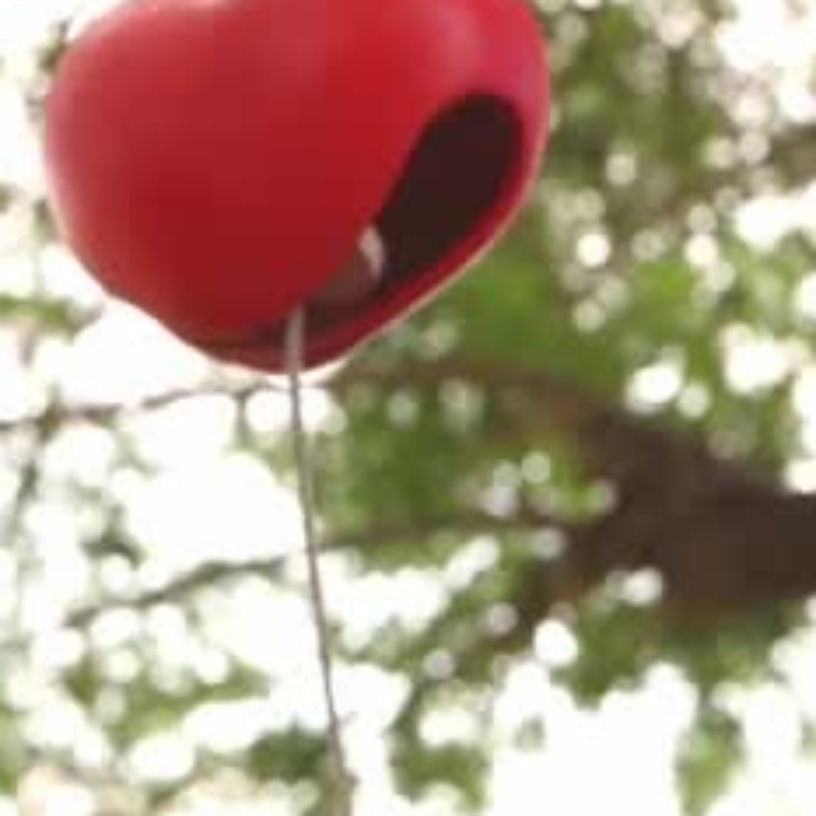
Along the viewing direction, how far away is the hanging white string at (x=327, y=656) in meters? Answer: 0.624 meters
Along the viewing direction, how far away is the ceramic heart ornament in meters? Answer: 0.605 meters
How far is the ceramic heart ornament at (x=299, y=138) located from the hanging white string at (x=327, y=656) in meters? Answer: 0.080 meters
